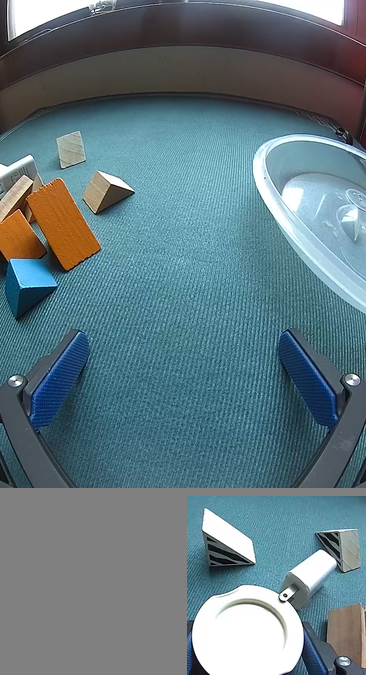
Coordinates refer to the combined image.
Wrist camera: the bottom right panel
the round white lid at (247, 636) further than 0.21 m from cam no
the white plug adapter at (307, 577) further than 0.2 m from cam no
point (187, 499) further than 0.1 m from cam yes
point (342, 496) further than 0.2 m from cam yes
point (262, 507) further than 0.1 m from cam yes
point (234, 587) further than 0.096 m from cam yes
